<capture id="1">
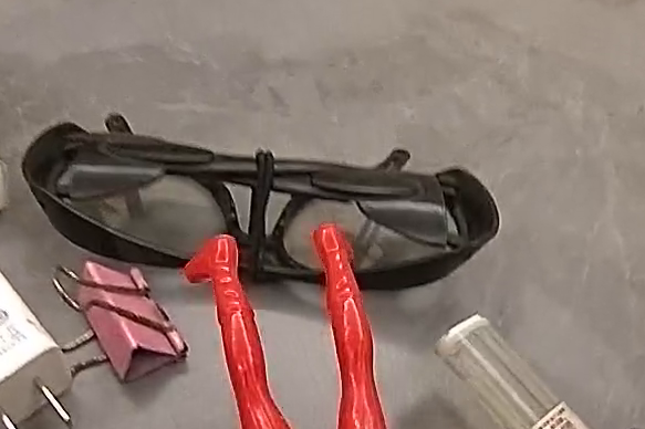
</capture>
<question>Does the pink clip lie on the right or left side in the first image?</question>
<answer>Left.</answer>
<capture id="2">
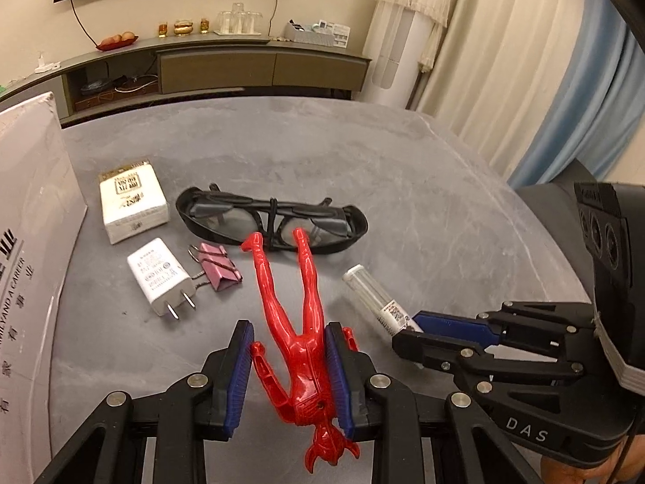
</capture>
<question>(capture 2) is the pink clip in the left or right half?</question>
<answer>Left.</answer>
